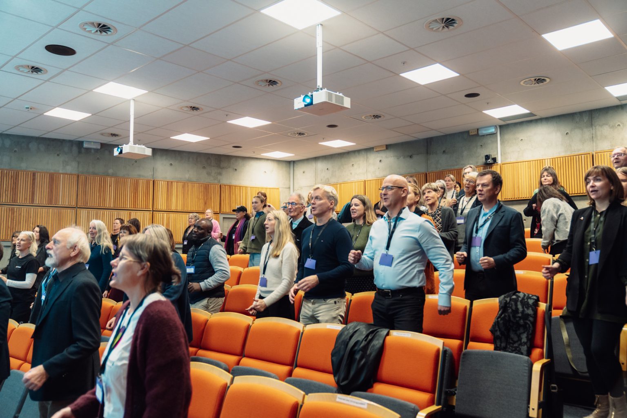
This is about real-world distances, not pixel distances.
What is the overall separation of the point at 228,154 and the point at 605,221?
400 inches

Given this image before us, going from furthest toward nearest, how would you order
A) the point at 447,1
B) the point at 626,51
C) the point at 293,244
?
the point at 626,51 → the point at 447,1 → the point at 293,244

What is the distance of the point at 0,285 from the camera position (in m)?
2.70

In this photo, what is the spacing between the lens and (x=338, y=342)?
8.84ft

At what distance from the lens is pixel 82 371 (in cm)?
237

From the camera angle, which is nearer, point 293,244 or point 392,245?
point 392,245

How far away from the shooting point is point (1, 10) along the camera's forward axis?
4.61 m

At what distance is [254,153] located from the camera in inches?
469

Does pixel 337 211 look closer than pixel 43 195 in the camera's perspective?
No

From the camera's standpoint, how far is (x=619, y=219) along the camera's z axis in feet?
8.64

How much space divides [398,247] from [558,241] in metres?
2.44

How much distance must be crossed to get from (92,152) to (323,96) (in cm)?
724

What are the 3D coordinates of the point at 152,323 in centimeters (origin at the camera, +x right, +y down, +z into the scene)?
(-51, 36, 150)

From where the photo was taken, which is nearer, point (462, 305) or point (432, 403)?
point (432, 403)

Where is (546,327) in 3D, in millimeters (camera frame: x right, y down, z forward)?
(1333, 676, 2699)

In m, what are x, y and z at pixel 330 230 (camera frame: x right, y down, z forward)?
(0.13, 0.16, 3.41)

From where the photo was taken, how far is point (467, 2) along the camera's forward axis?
4.50 m

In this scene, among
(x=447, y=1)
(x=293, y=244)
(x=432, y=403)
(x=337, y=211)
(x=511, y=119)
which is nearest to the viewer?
(x=432, y=403)

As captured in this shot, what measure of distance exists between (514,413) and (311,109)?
392 centimetres

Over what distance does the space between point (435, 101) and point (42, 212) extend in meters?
8.21

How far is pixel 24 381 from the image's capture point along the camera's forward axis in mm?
2020

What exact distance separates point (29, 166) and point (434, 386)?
32.8 ft

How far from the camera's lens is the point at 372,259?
3219 mm
